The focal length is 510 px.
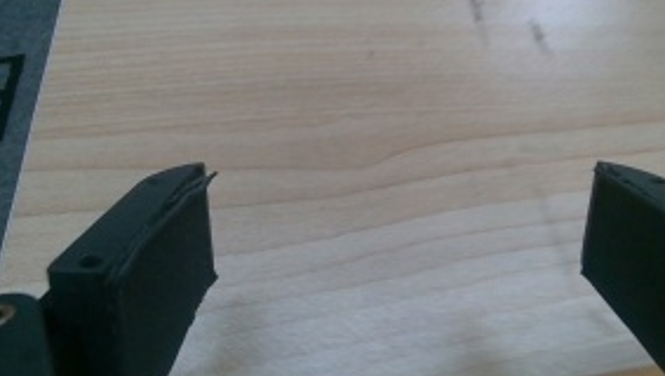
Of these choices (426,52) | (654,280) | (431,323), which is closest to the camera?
(654,280)

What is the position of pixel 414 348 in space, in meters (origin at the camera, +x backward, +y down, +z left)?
(-0.125, 0.039, -0.020)

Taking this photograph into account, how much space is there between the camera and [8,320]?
62mm

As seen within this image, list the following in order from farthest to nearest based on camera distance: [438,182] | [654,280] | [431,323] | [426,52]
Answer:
[426,52] > [438,182] > [431,323] > [654,280]

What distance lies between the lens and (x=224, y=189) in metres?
0.14

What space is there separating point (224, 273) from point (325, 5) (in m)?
0.10

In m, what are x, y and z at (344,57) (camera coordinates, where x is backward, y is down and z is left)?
(-0.171, -0.044, -0.004)

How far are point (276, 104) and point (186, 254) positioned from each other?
0.276ft

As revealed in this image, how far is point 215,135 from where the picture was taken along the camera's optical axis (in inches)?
6.03

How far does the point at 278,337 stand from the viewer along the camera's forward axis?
125 mm

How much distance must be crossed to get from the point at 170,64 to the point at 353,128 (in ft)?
0.21

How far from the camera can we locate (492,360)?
0.407 feet

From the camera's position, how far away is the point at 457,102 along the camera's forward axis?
164mm

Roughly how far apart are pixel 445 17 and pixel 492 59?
0.082 ft

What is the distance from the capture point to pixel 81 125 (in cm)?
15.2

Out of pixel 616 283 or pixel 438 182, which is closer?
pixel 616 283

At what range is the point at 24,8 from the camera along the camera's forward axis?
1.03m

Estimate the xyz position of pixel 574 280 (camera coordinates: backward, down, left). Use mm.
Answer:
(-135, 25, -65)

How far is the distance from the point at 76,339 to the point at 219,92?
10.8cm

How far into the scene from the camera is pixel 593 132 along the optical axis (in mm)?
160

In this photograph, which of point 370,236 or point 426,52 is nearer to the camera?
point 370,236

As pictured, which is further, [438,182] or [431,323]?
[438,182]
